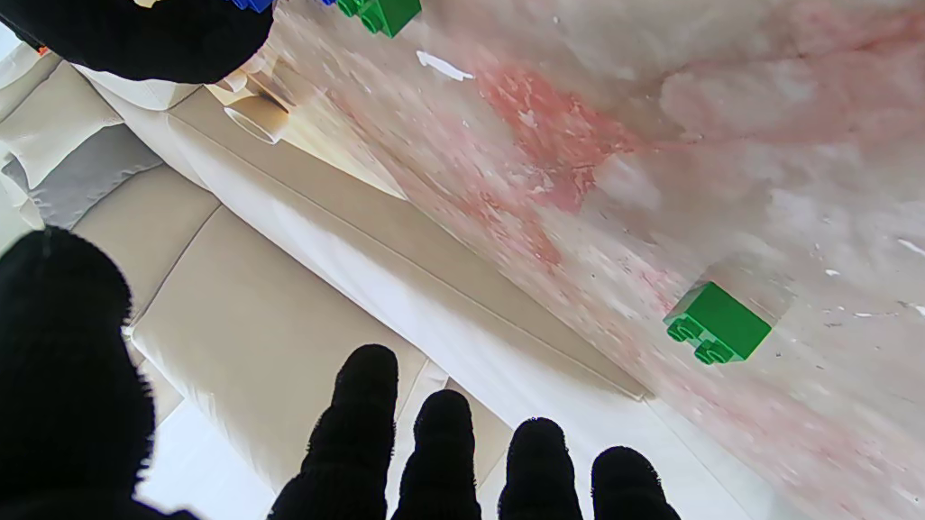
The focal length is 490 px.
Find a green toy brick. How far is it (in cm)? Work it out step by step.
Position in the image: (711, 323)
Edge pixels: (695, 352), (737, 301)
Apparent span = sqrt((737 - 695)**2 + (352 - 301)**2) = 66 px
Real span ~ 3.1 cm
Depth = focal length * real span / apparent span = 490 * 3.1 / 66 = 23.0 cm
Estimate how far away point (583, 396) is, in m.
0.50
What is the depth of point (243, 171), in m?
0.65
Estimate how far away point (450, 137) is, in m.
0.31
